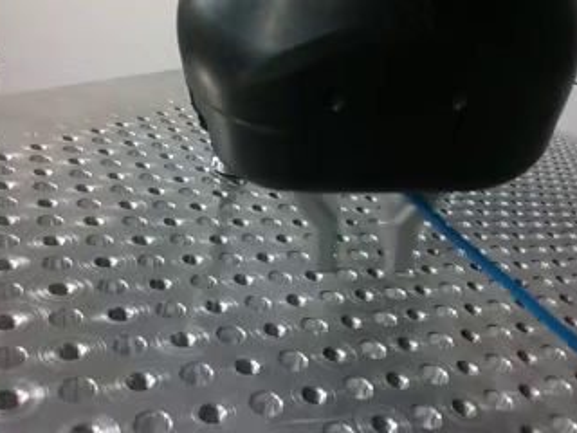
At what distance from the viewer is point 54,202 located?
0.696 feet

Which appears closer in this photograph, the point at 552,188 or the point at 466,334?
the point at 466,334

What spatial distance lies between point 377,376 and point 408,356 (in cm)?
1.7

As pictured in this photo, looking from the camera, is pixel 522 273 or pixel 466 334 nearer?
pixel 466 334

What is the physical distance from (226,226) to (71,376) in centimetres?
10.0

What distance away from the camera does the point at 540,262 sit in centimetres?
26.5

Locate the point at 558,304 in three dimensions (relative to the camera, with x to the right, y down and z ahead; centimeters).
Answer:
(11.5, 3.7, 22.7)

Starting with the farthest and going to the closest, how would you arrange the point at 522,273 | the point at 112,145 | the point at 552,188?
the point at 552,188 → the point at 112,145 → the point at 522,273

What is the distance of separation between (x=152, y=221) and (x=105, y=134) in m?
0.09

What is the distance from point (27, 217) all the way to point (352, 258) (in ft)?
0.40

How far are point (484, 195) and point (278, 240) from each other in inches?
6.95

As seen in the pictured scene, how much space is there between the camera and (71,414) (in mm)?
124

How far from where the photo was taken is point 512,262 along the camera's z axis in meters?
0.26

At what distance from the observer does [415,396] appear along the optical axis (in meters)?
0.15

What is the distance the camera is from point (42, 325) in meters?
0.15

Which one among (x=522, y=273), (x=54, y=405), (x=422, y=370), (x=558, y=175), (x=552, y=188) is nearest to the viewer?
(x=54, y=405)

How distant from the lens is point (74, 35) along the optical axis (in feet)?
4.53

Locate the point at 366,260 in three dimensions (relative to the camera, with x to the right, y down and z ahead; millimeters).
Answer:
(32, 18, 224)

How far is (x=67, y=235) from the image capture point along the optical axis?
0.19m

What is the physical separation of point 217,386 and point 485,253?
16.6cm

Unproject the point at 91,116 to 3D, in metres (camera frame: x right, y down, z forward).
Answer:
(-0.107, -0.054, 0.308)

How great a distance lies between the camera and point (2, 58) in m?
1.48
